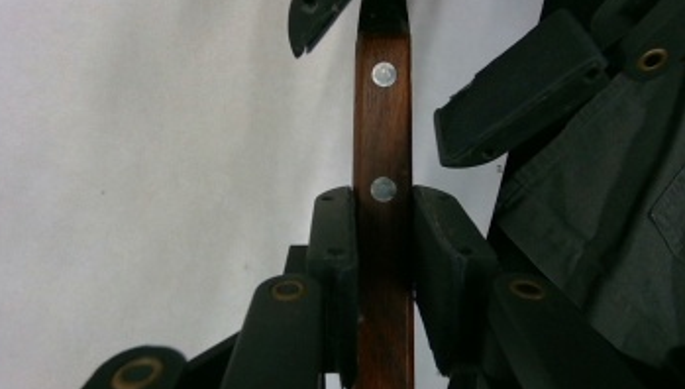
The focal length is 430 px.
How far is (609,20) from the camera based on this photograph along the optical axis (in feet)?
0.300

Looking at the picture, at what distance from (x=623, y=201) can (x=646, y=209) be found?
0.47 inches

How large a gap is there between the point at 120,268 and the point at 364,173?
10.9 centimetres

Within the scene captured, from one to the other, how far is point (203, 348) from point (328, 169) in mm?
80

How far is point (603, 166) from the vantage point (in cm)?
24.3

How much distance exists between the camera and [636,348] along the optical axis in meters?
0.233

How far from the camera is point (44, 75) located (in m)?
0.149

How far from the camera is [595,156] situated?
0.796ft

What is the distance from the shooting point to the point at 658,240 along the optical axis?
231 mm

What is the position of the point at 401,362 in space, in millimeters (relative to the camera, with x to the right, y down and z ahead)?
(12, 34, 86)

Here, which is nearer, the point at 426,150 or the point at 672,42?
the point at 672,42

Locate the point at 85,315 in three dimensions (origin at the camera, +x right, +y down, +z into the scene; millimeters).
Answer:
(-90, 42, 149)

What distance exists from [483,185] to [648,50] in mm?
93

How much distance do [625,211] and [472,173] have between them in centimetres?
12.9

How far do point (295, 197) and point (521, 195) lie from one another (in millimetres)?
147

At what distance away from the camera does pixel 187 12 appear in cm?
15.7

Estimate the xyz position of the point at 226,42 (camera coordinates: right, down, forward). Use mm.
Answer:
(-43, -57, 159)

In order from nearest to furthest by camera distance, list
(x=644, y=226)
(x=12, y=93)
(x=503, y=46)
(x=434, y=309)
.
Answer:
(x=434, y=309) < (x=12, y=93) < (x=503, y=46) < (x=644, y=226)

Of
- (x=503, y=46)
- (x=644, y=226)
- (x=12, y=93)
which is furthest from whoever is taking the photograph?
(x=644, y=226)

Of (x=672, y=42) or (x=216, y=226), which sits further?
(x=216, y=226)

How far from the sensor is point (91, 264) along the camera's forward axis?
0.150 m

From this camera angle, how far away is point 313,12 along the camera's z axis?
9.4 cm

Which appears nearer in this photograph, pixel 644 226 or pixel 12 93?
pixel 12 93
